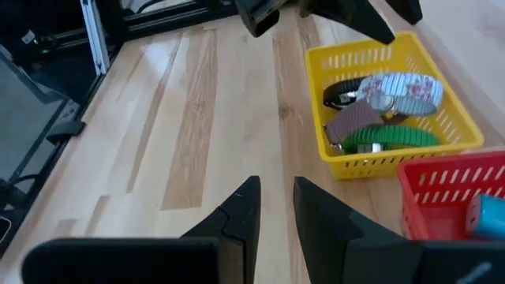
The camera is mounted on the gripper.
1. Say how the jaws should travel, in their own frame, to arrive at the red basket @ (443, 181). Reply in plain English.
The fingertips will meet the red basket @ (443, 181) after a gripper-frame move of 13.1 centimeters to the right, 3.8 centimeters down and 7.2 centimeters forward.
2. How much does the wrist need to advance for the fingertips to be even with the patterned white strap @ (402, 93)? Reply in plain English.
The axial distance from the jaws to the patterned white strap @ (402, 93) is 10.7 centimeters.
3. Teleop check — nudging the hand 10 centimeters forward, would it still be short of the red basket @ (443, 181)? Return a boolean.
False
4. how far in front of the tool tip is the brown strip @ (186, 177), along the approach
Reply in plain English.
The approach depth from the fingertips to the brown strip @ (186, 177) is about 16.4 centimeters.
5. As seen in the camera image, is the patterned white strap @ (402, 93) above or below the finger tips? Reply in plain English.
The patterned white strap @ (402, 93) appears above the finger tips in the camera image.
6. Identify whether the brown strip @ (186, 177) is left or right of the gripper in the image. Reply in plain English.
From the hand's current position, the brown strip @ (186, 177) is to the left.
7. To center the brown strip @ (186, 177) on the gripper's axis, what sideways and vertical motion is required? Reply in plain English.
The alignment correction needed for the brown strip @ (186, 177) in the gripper frame is 8.7 centimeters to the left and 8.3 centimeters down.
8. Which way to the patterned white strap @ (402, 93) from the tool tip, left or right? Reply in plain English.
To line up with the patterned white strap @ (402, 93), the gripper must shift right.
